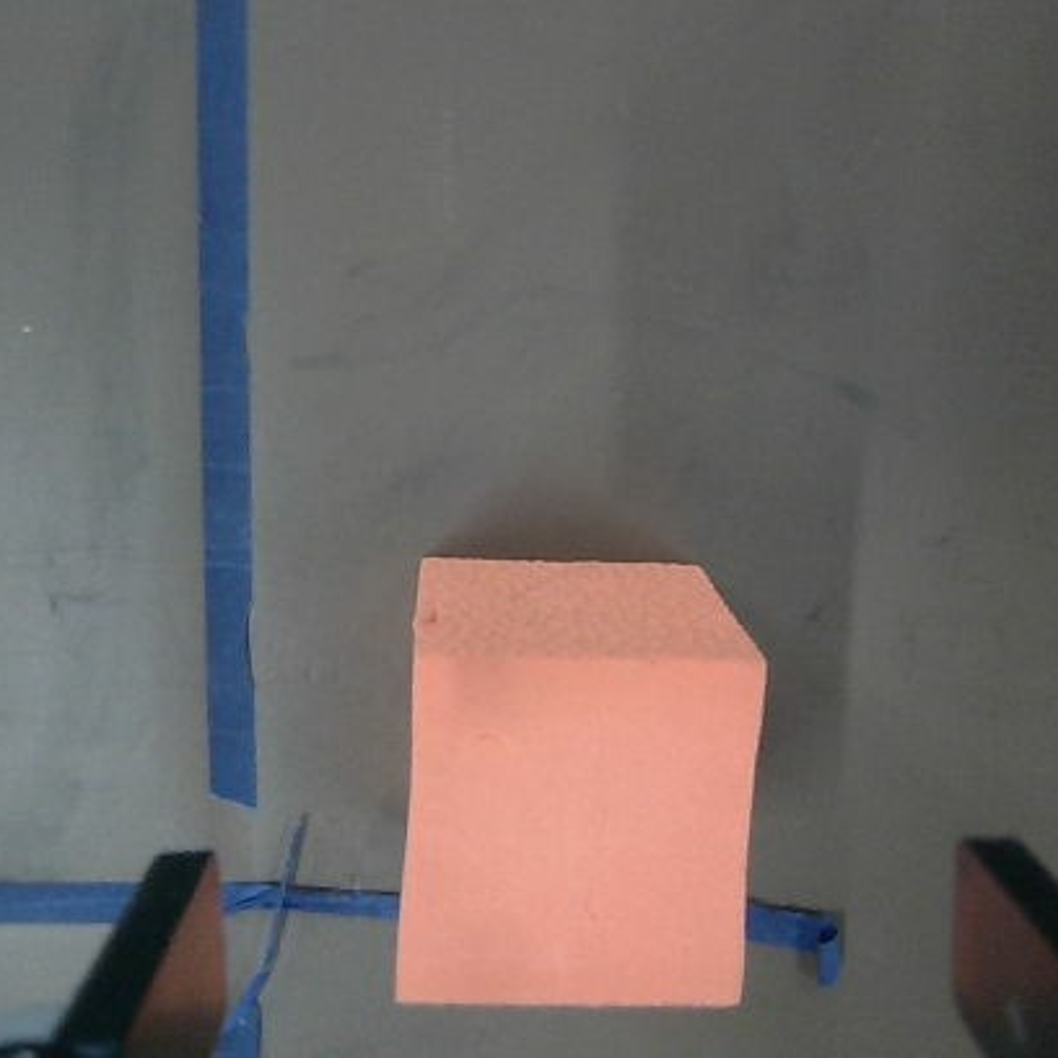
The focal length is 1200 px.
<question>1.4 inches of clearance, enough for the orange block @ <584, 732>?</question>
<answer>No.</answer>
